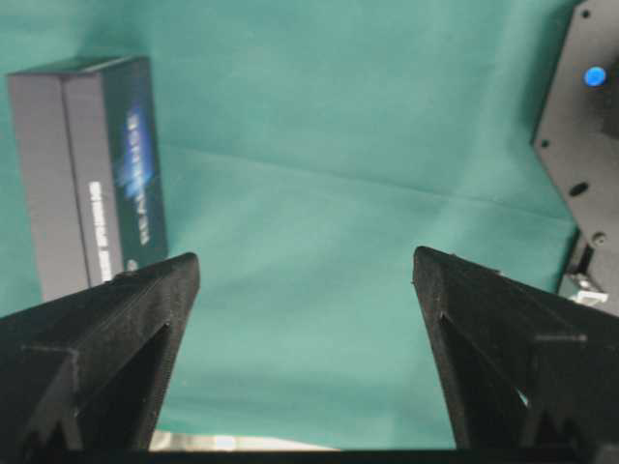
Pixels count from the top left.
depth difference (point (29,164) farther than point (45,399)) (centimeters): 26.2
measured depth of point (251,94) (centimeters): 41.4
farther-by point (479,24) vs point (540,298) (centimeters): 27.7
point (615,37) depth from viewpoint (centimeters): 36.1
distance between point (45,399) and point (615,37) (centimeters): 37.7
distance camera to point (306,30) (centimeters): 39.8
